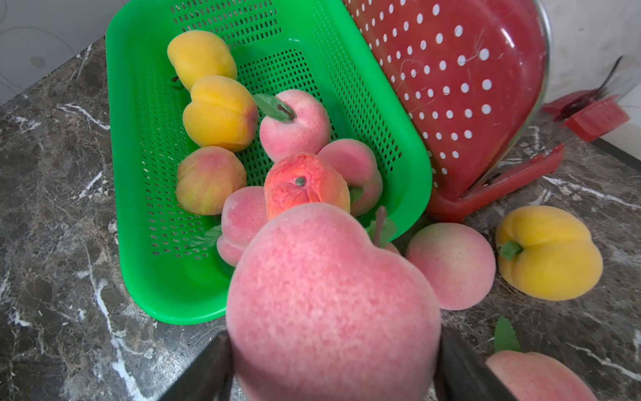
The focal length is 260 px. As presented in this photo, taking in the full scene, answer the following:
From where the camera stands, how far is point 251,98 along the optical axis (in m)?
0.308

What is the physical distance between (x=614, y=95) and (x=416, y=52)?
14.6 cm

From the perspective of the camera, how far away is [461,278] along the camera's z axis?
0.215m

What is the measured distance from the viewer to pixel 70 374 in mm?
289

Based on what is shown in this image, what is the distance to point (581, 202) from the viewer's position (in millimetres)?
289

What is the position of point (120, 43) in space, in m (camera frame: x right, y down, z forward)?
(-0.225, -0.166, 0.306)

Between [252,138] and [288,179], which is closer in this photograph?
[288,179]

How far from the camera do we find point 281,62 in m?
0.396

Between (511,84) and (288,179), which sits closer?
(511,84)

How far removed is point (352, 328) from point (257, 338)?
0.028 metres

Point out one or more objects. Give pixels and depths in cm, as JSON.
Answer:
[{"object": "red white-dotted toaster", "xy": [449, 84], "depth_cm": 18.6}, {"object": "green basket", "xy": [113, 124], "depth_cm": 26.0}]

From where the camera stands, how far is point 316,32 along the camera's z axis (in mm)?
363

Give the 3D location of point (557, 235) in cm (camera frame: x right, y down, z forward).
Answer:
(20.6, 2.8, 21.4)

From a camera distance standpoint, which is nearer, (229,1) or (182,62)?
(182,62)

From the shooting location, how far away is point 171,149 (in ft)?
1.037

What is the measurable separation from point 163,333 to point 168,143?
7.72 inches

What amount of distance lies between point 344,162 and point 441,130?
8.8 centimetres

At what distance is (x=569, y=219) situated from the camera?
0.219 m
